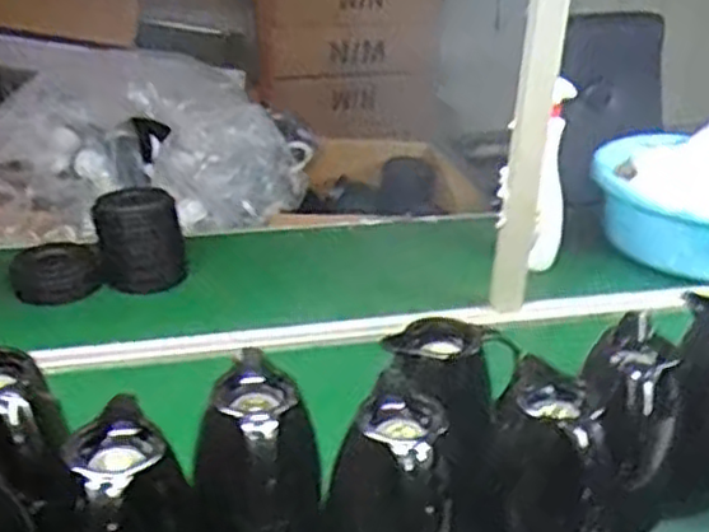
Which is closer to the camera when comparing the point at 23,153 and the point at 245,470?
the point at 245,470

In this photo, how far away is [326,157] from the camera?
2.14 metres

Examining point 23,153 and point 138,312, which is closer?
point 138,312

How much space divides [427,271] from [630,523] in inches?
28.46

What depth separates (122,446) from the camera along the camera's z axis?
0.73 m

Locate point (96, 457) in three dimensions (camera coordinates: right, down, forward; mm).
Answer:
(-213, 158, 714)

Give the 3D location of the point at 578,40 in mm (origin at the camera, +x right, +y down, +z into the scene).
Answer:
(514, -517, 2019)

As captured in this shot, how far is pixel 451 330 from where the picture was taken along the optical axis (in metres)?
0.92

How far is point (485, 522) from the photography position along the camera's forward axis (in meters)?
0.81

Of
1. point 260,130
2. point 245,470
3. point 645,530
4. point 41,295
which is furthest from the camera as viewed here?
point 260,130

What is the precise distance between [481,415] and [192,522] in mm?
322

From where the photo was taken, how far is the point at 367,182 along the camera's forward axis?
225.9 centimetres

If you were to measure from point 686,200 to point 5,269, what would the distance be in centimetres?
109.6

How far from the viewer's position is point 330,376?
1282 mm

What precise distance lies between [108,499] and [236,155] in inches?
50.26

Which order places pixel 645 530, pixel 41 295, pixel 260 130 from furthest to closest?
pixel 260 130 → pixel 41 295 → pixel 645 530

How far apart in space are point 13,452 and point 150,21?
2083 mm

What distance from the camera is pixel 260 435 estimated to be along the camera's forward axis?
73.4cm

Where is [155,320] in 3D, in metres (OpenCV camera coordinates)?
(-0.314, 0.086, 1.384)

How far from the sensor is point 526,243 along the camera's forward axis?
127.3 centimetres

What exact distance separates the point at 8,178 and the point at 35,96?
0.26 m

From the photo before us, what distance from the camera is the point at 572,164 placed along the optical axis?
2170 mm
